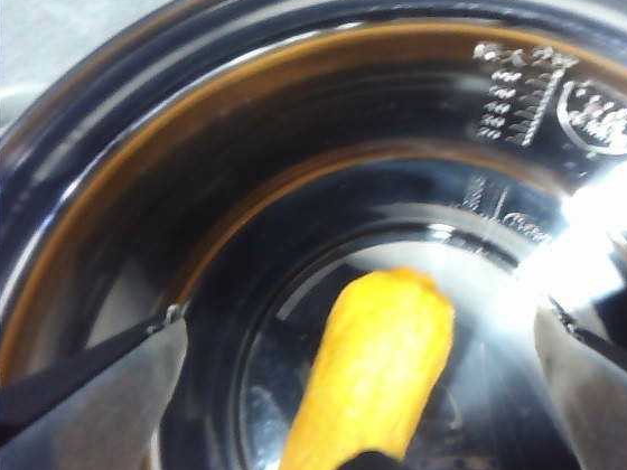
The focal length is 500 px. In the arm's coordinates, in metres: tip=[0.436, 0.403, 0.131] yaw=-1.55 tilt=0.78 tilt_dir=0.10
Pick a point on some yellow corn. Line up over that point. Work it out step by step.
Yellow corn: pixel (377, 372)
Going straight down, the gripper lands at: (368, 335)
Error right in the image ≈ 0.003 m
Error up in the image ≈ -0.010 m
Image right, in the arm's axes = (cos(yaw), sin(yaw)) = (cos(-1.55), sin(-1.55)) = (0.021, -1.000)
Image up, in the arm's axes = (-sin(yaw), cos(yaw)) = (1.000, 0.021)
Move = error right · image right + error up · image up = 0.003 · (0.021, -1.000) + (-0.010) · (1.000, 0.021) = (-0.010, -0.003) m
Target = tip + move = (0.436, 0.403) + (-0.010, -0.003) = (0.426, 0.400) m
Distance to move = √((-0.010)² + (-0.003)²) = 0.010 m
Already lined up (within 0.02 m)? 0.010 < 0.02, so yes
